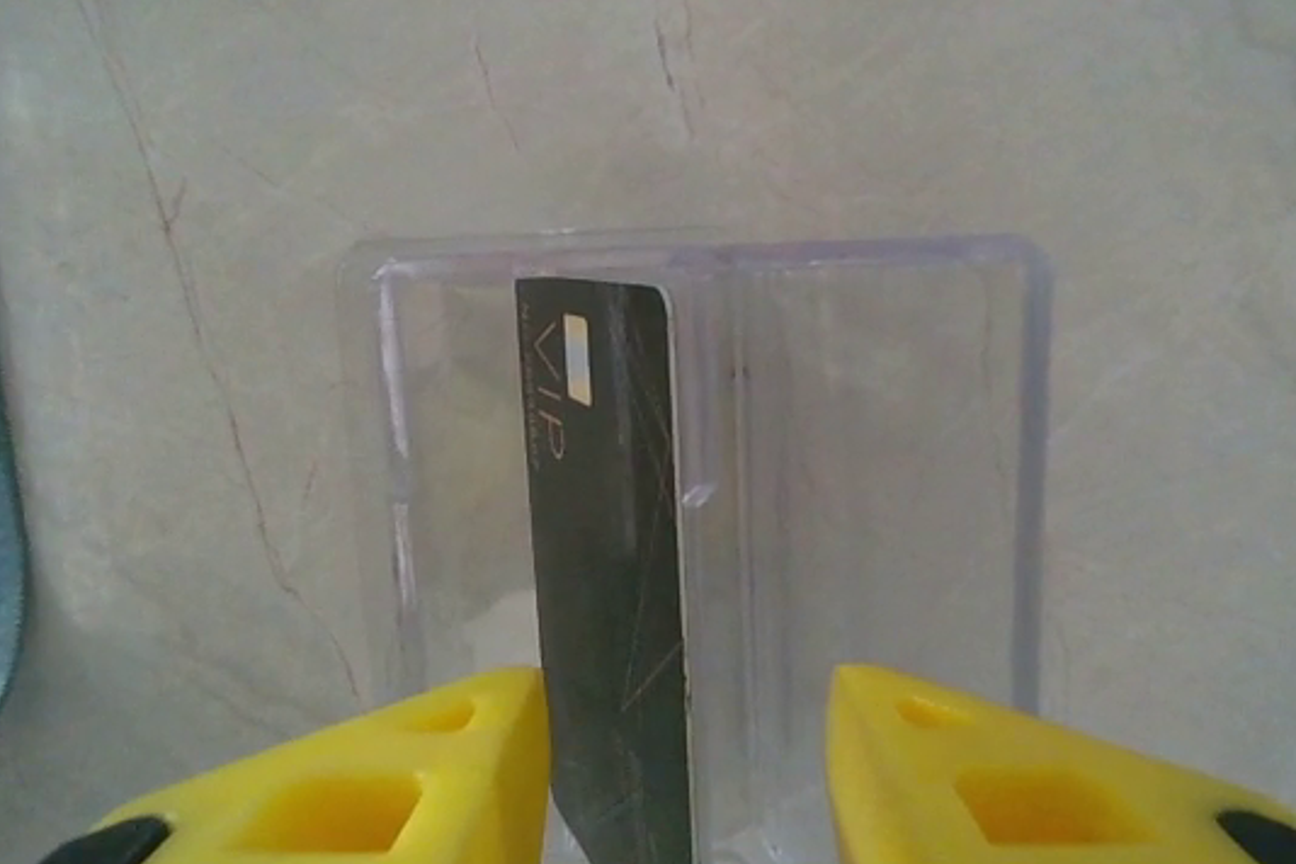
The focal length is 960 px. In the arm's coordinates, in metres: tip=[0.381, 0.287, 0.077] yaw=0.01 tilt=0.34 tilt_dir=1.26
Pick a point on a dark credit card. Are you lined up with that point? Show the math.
Dark credit card: pixel (595, 343)
Spot straight below the gripper: (683, 696)
Gap right in the picture ≈ -0.008 m
Gap up in the picture ≈ 0.035 m
Picture right, in the arm's axes = (cos(yaw), sin(yaw)) = (cos(0.01), sin(0.01)) = (1.000, 0.010)
Picture up, in the arm's axes = (-sin(yaw), cos(yaw)) = (-0.010, 1.000)
Move = gap right * picture right + gap up * picture up = -0.008 * (1.000, 0.010) + 0.035 * (-0.010, 1.000) = (-0.008, 0.035) m
Goal = tip + move = (0.381, 0.287) + (-0.008, 0.035) = (0.373, 0.322) m
Distance to move = sqrt((-0.008)^2 + 0.035^2) = 0.036 m
Lined up (within 0.02 m)? 0.036 >= 0.02, so no
